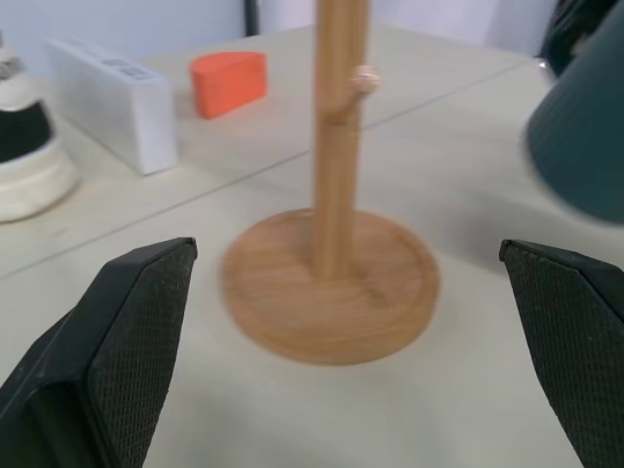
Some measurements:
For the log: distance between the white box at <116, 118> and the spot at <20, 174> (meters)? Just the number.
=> 0.094
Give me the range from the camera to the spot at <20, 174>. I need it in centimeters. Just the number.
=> 29.6
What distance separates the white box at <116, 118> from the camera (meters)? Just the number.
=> 0.365
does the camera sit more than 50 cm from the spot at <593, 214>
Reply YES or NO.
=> NO
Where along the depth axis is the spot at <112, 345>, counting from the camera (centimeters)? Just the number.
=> 6.3
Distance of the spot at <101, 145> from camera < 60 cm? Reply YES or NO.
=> YES
